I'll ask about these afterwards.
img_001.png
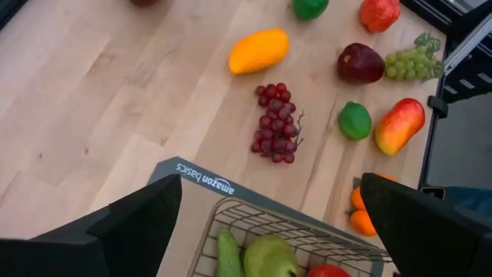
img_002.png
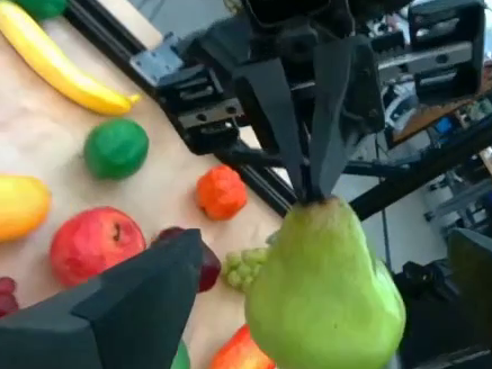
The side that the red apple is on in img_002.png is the left.
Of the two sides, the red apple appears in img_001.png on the right.
